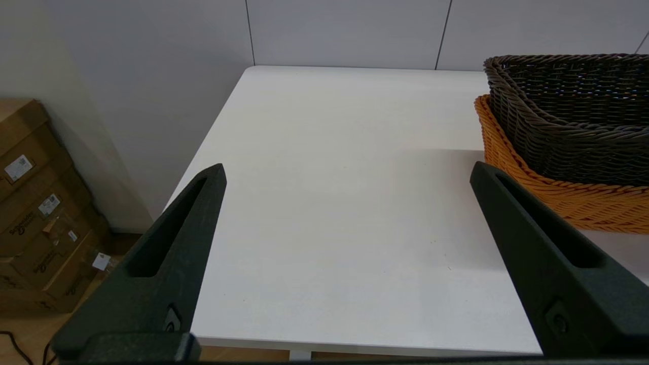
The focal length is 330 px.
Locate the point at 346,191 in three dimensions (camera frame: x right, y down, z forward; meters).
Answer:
(0.022, 0.006, 0.425)

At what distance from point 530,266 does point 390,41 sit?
690 millimetres

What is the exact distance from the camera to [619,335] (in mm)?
60

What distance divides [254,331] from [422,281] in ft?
0.548

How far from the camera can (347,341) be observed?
28.0cm

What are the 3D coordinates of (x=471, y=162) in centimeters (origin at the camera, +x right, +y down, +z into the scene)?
(20.9, -3.5, 47.9)

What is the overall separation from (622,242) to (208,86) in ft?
2.609

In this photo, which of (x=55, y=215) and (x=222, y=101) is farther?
(x=55, y=215)

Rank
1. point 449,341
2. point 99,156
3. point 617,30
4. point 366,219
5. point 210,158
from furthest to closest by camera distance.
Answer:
point 99,156 > point 617,30 > point 210,158 > point 366,219 > point 449,341

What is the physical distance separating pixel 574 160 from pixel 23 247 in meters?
1.199

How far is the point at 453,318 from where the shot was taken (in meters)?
0.298

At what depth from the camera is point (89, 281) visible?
43.53 inches

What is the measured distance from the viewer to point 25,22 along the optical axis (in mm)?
691

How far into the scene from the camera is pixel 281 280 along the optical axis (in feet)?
1.064

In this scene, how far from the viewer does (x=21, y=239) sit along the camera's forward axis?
0.851 meters

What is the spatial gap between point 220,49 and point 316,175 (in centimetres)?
44.5

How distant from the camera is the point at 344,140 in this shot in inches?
20.22

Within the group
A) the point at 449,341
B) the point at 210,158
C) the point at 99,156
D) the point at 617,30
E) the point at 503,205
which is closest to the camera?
the point at 503,205

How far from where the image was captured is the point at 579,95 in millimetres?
453

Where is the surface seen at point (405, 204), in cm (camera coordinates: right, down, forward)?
(9.5, 2.1, 41.0)

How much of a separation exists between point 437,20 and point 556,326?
0.709 meters

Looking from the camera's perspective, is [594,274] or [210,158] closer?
[594,274]

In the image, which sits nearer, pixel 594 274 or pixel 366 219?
pixel 594 274
